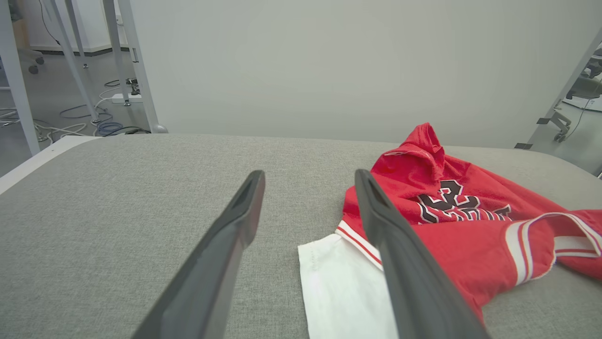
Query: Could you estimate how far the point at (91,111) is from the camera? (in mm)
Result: 1165 millimetres
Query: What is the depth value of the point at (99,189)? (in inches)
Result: 10.9 inches
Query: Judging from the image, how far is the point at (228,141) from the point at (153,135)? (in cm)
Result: 14.6 centimetres
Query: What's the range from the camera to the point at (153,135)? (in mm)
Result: 422 millimetres
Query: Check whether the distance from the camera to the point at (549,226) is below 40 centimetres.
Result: yes
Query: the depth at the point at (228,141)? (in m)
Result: 0.409 metres
